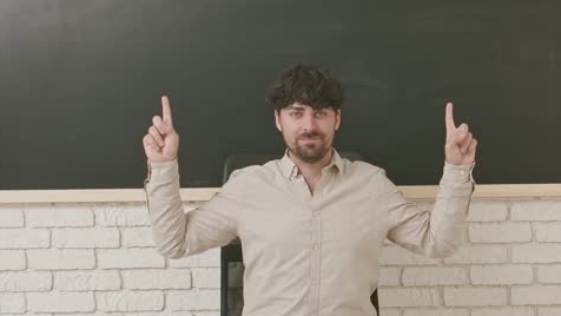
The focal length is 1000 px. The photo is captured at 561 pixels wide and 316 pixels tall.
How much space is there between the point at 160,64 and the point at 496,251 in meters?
1.35

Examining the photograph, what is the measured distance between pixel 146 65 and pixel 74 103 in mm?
280

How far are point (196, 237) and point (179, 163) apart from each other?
57 cm

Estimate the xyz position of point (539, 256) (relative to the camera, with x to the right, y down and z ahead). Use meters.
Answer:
(0.92, 0.35, 3.53)

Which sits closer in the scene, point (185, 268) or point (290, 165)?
point (290, 165)

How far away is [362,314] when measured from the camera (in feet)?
9.53

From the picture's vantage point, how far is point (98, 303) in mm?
3536

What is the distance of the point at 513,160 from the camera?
349cm

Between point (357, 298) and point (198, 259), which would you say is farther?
point (198, 259)

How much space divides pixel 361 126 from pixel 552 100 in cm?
68

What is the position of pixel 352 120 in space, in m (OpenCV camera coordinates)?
(0.25, -0.13, 3.47)

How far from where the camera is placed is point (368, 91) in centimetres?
346

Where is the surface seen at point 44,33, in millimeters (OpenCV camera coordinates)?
(-811, -428, 3455)

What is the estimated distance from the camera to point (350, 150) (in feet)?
11.5

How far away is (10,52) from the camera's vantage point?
3.46 metres

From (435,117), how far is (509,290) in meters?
0.68

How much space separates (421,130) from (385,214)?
61cm

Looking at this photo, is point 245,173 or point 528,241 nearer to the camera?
point 245,173

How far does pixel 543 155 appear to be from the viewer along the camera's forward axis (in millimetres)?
3489

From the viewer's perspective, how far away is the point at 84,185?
11.4ft

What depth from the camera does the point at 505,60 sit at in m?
3.47
